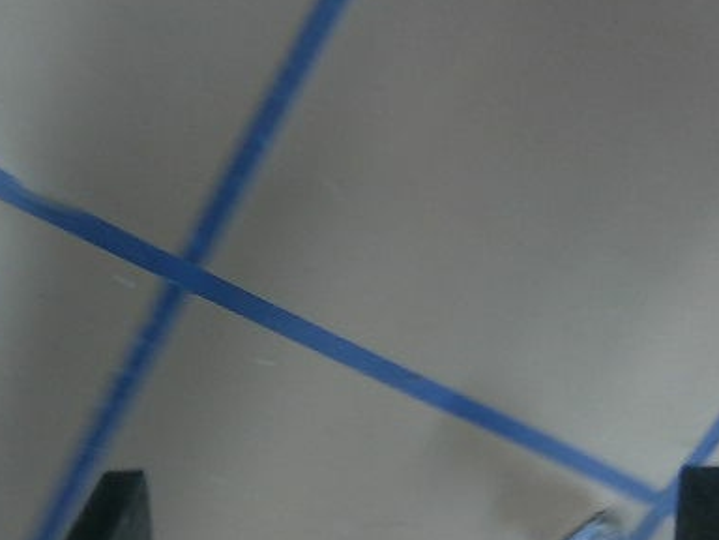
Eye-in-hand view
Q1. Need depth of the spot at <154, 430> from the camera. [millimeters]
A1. ~308 mm

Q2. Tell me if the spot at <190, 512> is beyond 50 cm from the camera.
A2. No

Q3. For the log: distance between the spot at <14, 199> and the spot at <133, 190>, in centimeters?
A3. ~3.5 cm

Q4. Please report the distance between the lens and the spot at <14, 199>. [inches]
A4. ~10.2 in

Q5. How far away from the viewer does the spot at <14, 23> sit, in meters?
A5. ~0.234 m

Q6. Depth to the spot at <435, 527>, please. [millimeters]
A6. ~364 mm

